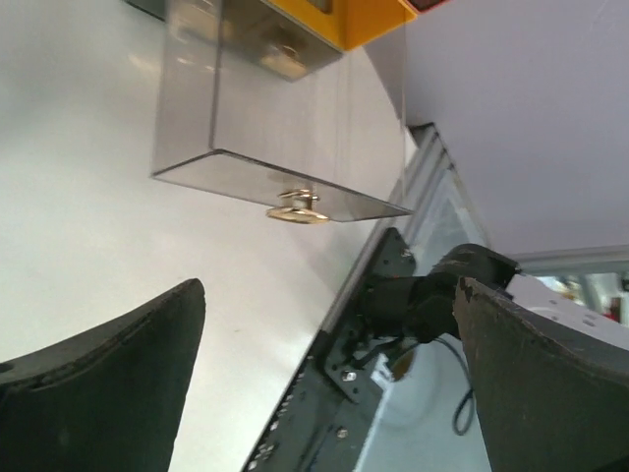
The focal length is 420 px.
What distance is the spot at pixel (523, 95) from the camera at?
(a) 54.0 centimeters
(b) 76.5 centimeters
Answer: (a) 54.0 centimeters
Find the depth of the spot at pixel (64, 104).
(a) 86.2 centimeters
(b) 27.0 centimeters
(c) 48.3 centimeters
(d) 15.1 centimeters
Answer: (b) 27.0 centimeters
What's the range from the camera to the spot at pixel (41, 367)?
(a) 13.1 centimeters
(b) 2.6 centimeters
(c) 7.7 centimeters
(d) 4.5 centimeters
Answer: (c) 7.7 centimeters
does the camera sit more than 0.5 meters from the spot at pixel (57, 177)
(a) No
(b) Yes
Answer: (a) No
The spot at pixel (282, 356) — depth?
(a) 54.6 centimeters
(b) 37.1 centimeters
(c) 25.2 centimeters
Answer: (b) 37.1 centimeters
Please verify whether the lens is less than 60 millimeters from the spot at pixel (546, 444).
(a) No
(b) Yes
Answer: (a) No
